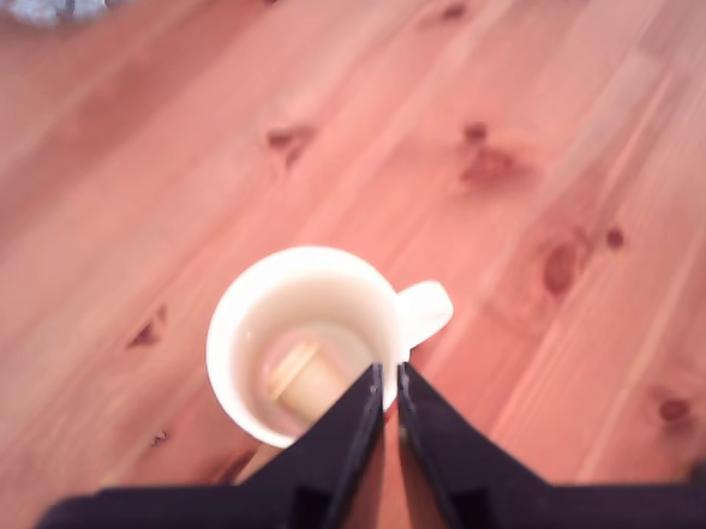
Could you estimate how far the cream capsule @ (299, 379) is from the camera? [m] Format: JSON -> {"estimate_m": 0.260}
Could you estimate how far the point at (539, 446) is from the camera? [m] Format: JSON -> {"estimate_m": 0.280}
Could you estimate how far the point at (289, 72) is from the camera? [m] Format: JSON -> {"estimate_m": 0.377}
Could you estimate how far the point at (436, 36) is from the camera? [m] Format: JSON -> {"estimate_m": 0.391}
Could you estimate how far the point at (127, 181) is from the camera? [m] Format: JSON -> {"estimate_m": 0.341}
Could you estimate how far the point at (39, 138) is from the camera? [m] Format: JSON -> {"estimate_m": 0.354}
